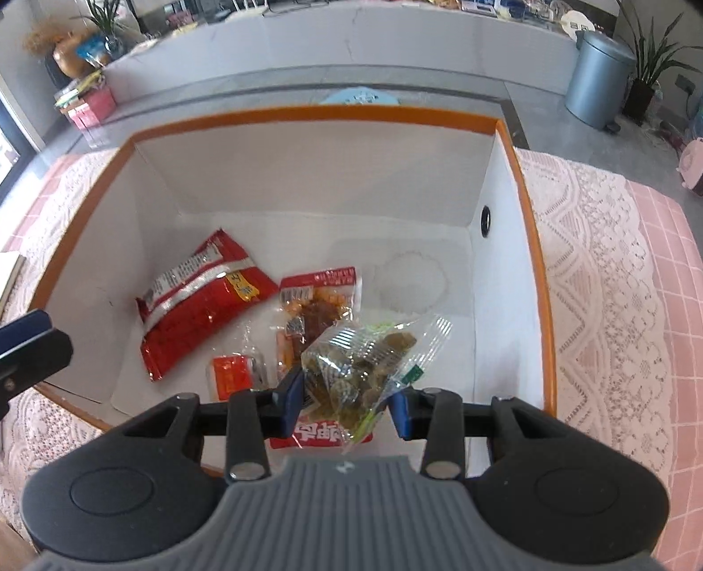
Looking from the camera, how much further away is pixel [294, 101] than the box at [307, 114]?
Approximately 37.3 inches

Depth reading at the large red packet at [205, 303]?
Approximately 9.2 inches

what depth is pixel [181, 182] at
Approximately 10.4 inches

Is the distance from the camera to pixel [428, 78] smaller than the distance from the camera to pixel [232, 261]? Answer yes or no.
No

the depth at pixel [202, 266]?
Approximately 9.7 inches

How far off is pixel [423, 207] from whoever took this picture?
Approximately 10.2 inches

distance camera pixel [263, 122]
Approximately 8.1 inches

